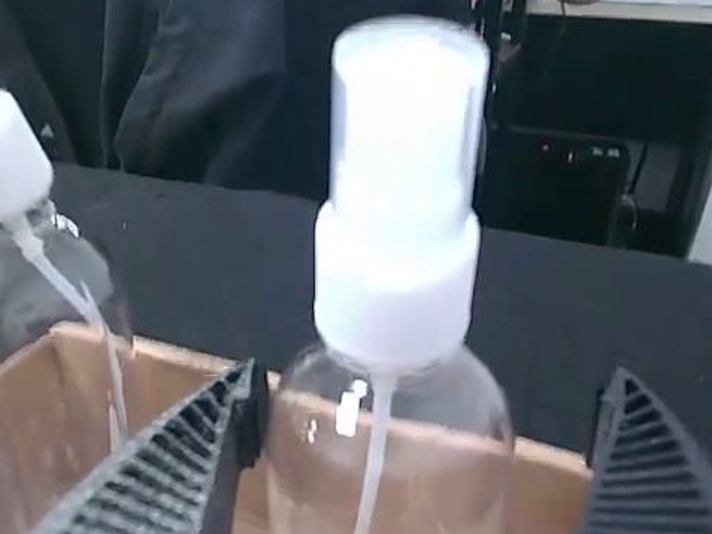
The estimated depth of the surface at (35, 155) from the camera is 6 in.
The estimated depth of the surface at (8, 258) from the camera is 6 in.
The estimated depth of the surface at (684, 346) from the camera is 10 in.
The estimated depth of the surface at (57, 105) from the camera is 25 in.
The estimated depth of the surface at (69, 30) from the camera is 23 in.
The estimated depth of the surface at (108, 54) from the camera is 22 in.
